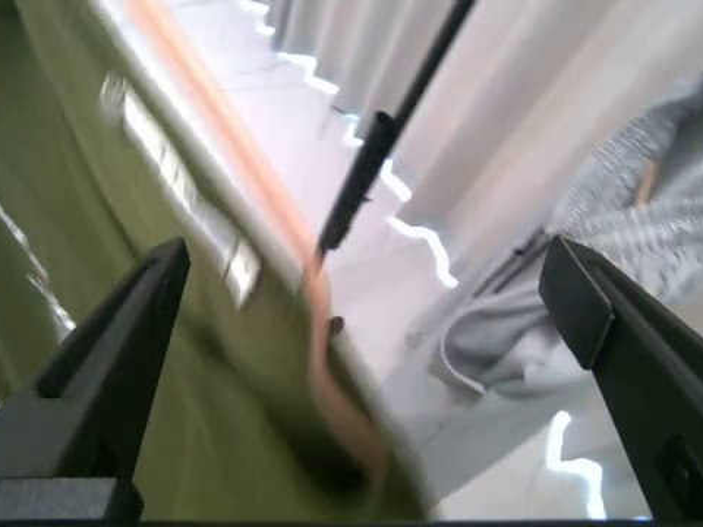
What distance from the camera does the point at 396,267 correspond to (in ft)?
4.835

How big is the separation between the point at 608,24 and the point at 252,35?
134.5cm

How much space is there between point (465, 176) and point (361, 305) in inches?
18.93

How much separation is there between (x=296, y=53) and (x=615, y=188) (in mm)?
1691

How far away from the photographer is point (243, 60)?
175.0 centimetres

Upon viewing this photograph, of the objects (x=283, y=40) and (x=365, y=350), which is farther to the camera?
(x=283, y=40)

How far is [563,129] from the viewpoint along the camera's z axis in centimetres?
110.1

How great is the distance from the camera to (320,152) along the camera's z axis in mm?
1629

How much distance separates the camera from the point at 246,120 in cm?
159.4

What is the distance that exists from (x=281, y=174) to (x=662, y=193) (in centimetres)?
124.7

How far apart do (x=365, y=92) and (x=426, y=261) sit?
61.6 cm

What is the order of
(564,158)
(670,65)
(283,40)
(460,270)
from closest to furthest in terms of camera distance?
(670,65), (564,158), (460,270), (283,40)

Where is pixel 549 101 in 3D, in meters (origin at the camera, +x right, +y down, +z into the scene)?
(0.465, -0.380, 1.117)

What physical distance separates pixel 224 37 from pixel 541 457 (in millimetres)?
1793

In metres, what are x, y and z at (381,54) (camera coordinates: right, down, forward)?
(0.095, -0.663, 1.494)

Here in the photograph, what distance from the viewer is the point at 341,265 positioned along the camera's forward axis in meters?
1.407

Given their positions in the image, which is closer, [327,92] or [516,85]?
[516,85]

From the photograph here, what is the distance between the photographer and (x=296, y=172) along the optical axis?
5.067 feet

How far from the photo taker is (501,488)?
119.3cm

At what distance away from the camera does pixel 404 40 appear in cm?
140.5

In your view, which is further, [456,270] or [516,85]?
[456,270]

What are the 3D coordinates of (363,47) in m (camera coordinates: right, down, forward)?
(0.040, -0.713, 1.549)

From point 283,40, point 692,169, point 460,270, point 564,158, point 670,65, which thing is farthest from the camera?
point 283,40
